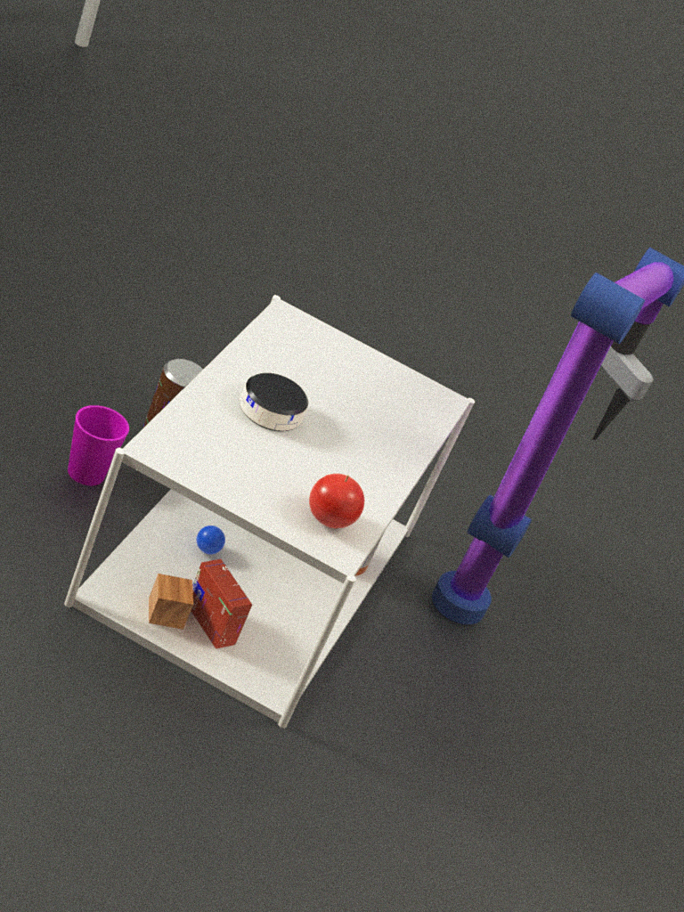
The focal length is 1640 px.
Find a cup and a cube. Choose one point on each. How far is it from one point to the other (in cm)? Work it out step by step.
Cup: at (95, 443), depth ≈ 224.7 cm
Cube: at (170, 601), depth ≈ 209.3 cm
Difference in the image plane ≈ 23.5 cm
Depth difference = 224.7 − 209.3 = 15.4 cm
Straight-line distance = √(difference in the image plane² + depth difference²) = √(23.5² + 15.4²) = 28.1 cm
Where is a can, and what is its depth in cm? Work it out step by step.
Location: (273, 402)
Edges: (243, 389), (303, 414)
Span in pixels = √((303 − 243)² + (414 − 389)²) = 65 px
Actual span ≈ 8.3 cm
Depth = focal length × actual span / span in pixels = 1640 × 8.3 / 65 = 209.4 cm
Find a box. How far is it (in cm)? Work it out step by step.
Location: (219, 604)
Edges: (197, 571), (239, 634)
Span in pixels = √((239 − 197)² + (634 − 571)²) = 76 px
Actual span ≈ 9.8 cm
Depth = focal length × actual span / span in pixels = 1640 × 9.8 / 76 = 211.5 cm
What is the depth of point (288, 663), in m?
2.14
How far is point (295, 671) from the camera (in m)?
2.14
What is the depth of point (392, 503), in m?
2.07
